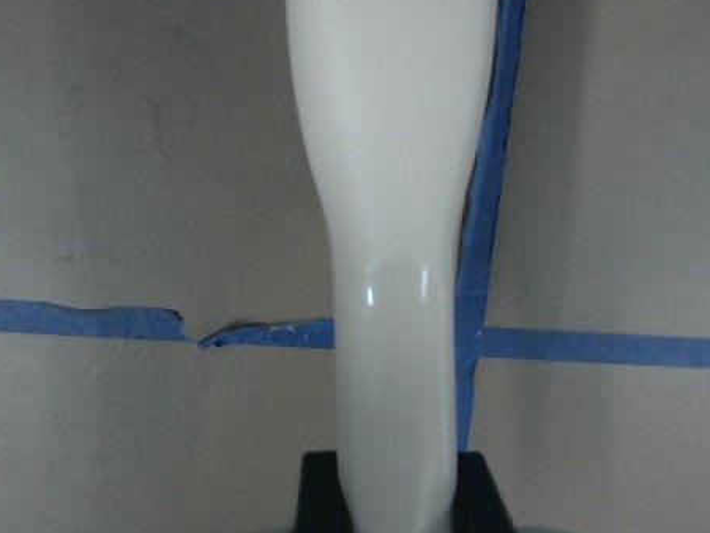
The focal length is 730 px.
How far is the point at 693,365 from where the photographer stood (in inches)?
8.95

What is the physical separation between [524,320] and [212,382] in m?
0.095

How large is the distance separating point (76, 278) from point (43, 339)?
0.071 ft

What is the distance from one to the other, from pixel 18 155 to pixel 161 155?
0.038 metres

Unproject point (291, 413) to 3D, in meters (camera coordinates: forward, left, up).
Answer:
(0.224, 0.019, -0.045)

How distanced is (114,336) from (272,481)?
6.7cm

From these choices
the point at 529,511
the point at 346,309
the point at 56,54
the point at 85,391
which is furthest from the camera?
the point at 529,511

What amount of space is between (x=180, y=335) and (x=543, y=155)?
116 millimetres

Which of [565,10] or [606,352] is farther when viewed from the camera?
[606,352]

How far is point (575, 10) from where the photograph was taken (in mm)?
192

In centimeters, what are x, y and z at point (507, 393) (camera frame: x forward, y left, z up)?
(22.6, -4.6, -3.9)

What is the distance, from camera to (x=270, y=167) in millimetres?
201

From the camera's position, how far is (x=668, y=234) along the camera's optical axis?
0.214 metres

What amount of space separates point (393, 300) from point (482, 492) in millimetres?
40

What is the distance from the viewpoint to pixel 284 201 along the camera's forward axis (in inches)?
8.03

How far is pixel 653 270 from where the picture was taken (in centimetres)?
21.7

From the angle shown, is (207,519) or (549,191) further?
(207,519)

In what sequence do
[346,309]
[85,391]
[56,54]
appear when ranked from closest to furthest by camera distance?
1. [346,309]
2. [56,54]
3. [85,391]

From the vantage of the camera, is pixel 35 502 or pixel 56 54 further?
pixel 35 502

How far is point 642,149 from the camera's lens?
20.5 centimetres

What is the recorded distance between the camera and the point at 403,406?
14.4cm

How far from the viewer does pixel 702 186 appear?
0.690ft

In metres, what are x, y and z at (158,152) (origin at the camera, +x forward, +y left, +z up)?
(0.197, 0.054, 0.031)
